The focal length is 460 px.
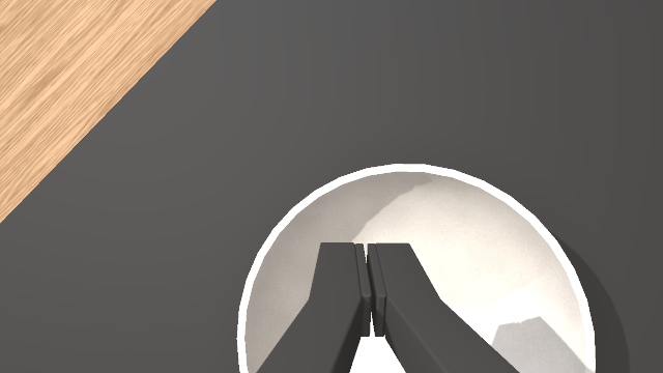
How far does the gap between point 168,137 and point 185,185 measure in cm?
2.8

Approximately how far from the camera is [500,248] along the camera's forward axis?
0.614ft

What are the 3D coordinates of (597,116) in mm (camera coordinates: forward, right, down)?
(206, 120, -31)

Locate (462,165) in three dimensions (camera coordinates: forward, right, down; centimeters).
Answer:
(21.1, 6.0, -1.0)

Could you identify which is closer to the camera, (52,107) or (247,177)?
(247,177)

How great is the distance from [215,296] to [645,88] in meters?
0.22

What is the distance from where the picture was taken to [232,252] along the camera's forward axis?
22.1 cm

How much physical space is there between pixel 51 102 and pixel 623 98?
1356mm

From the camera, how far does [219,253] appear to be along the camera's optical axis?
22.2 cm

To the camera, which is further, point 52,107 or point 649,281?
point 52,107

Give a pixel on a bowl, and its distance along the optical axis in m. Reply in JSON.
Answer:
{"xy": [457, 253], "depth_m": 0.199}

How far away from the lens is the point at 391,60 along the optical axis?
225mm

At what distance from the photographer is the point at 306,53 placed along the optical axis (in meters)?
0.23

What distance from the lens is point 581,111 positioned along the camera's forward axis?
0.681 ft

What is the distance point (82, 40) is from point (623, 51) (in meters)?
1.35

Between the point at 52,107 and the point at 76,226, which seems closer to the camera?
the point at 76,226

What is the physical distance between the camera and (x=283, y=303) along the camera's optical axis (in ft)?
0.64

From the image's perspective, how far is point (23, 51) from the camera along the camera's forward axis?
1.26 meters
